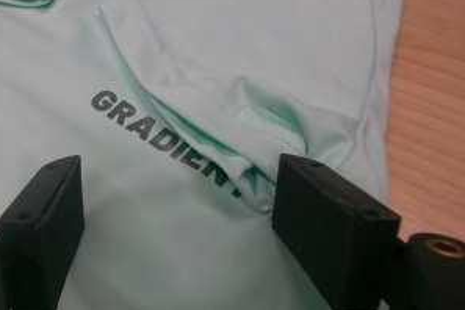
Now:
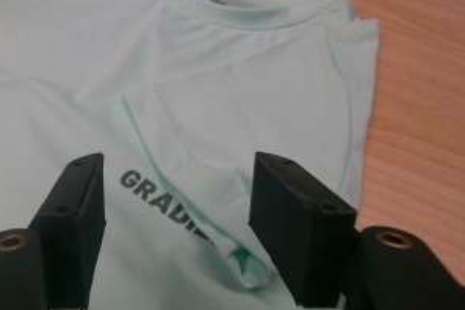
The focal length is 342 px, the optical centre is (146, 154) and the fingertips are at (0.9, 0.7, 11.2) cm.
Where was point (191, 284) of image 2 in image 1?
[183, 218]
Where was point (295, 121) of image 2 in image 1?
[307, 36]
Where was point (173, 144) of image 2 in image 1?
[157, 60]
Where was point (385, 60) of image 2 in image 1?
out of view
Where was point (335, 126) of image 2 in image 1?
[356, 42]
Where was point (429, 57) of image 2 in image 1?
out of view
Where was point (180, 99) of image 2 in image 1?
[168, 12]
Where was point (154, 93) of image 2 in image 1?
[136, 5]
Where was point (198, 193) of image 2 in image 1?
[191, 110]
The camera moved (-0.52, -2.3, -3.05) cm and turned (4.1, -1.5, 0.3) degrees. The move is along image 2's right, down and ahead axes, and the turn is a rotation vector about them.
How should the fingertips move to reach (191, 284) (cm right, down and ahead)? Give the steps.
Same point in image 1: (183, 218)
Lens distortion: small
With the camera's turn undone = (183, 218) rotated by (-4.1, 1.5, -0.3) degrees = (193, 244)
Parallax in y = 244 - 284 = -40 px
Pixels from centre = 244 - 154 = 90 px
Depth = (focal length * move down - pixels from centre * move ahead) / parallax = (342 * (-2.3) - 90 * (-3.05)) / (-40) = (-786.6 - (-274.5)) / (-40) = -512.1 / (-40) = 12.8 cm
Right of the camera = (x - centre x) * depth / focal length = (191 - 146) * 12.8 / 342 = 1.7 cm
Down from the camera = (y - centre y) * depth / focal length = (284 - 154) * 12.8 / 342 = 4.9 cm
From the fingertips = (right, down, depth) - fingertips = (1.7, 4.9, 12.8) - (0.9, 0.7, 11.2) = (0.8, 4.2, 1.6) cm
If I closed now, would that point be between the fingertips? no
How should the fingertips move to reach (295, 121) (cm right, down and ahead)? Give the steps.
Same point in image 1: (307, 36)
Lens distortion: small
With the camera's turn undone = (307, 36) rotated by (-4.1, 1.5, -0.3) degrees = (314, 61)
Parallax in y = 61 - 121 = -60 px
Pixels from centre = 61 - 154 = -93 px
Depth = (focal length * move down - pixels from centre * move ahead) / parallax = (342 * (-2.3) - (-93) * (-3.05)) / (-60) = (-786.6 - 283.65) / (-60) = -1070.25 / (-60) = 17.8 cm
Right of the camera = (x - centre x) * depth / focal length = (295 - 146) * 17.8 / 342 = 7.8 cm
Down from the camera = (y - centre y) * depth / focal length = (121 - 154) * 17.8 / 342 = -1.7 cm
From the fingertips = (right, down, depth) - fingertips = (7.8, -1.7, 17.8) - (0.9, 0.7, 11.2) = (6.9, -2.4, 6.6) cm
If I closed now, would that point be between the fingertips? no
